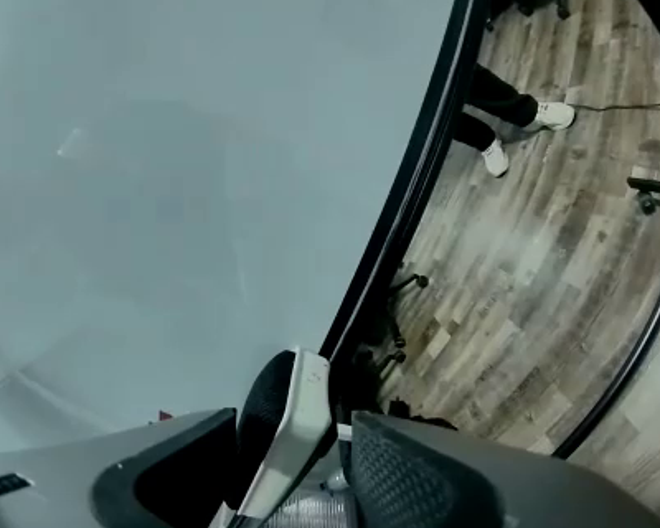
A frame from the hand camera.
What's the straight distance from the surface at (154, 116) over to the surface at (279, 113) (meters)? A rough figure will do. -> 0.06 metres
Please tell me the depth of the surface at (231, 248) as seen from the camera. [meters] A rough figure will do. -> 0.11 metres
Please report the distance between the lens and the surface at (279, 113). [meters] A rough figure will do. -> 0.10 metres
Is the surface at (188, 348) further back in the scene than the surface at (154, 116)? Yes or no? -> yes
